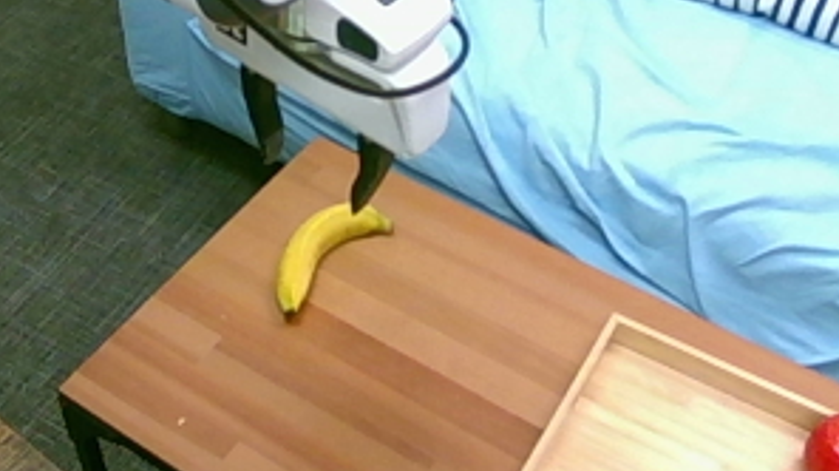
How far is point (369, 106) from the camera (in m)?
0.771
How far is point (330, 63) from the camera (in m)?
0.774
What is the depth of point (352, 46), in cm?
72.2
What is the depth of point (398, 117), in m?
0.757
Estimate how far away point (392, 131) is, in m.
0.770
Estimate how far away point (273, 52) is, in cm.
80.8
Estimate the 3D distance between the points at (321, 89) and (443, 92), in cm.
9.1
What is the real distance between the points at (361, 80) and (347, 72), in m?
0.013
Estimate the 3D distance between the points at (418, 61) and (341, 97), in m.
0.077
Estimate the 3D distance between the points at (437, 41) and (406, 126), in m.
0.059
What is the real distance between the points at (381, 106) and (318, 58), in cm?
5.6
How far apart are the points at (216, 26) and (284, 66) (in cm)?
6.6
